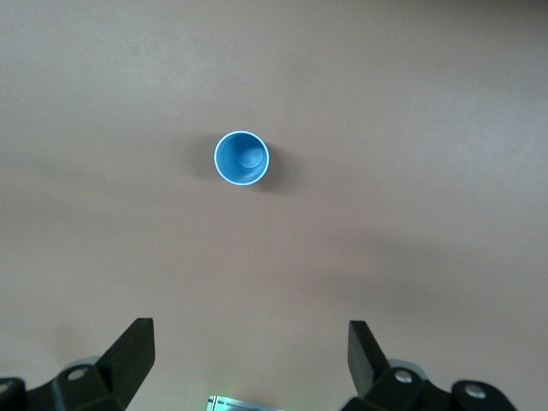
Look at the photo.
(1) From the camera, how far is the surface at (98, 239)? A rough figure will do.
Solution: About 62cm from the camera.
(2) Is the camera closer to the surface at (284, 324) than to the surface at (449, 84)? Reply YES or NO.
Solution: NO
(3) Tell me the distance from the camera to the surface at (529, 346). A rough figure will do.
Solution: Close to 64cm.
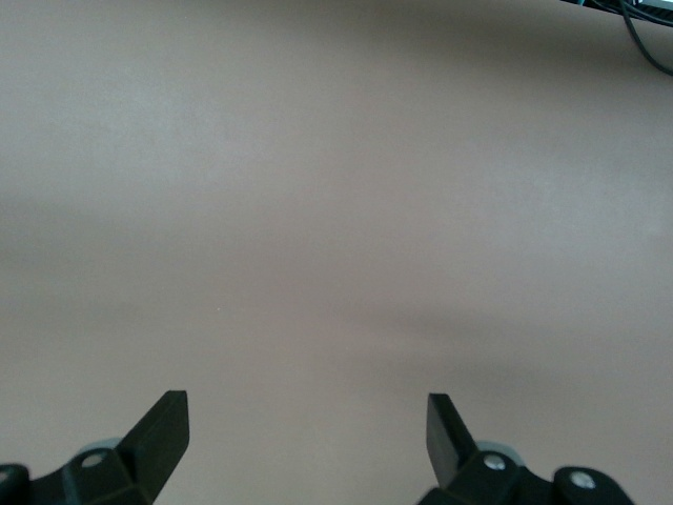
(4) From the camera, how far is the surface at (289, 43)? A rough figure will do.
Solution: About 54cm from the camera.
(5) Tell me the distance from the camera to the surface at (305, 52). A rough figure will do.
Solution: Close to 54cm.
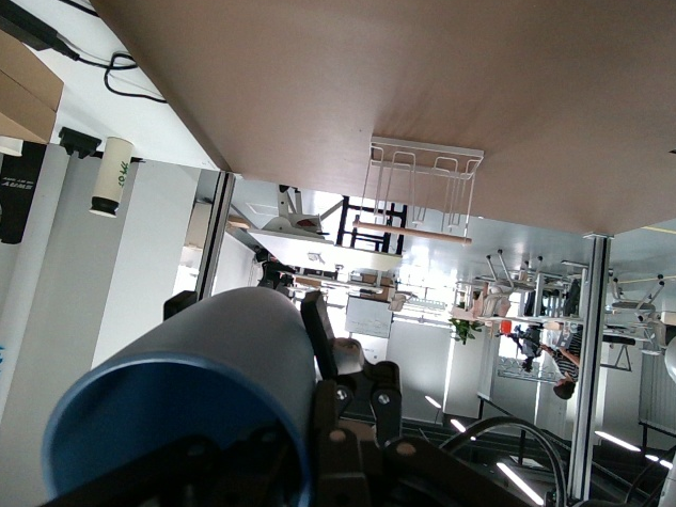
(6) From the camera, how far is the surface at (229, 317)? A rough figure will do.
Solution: About 14cm from the camera.
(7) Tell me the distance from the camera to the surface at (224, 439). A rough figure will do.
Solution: Close to 18cm.
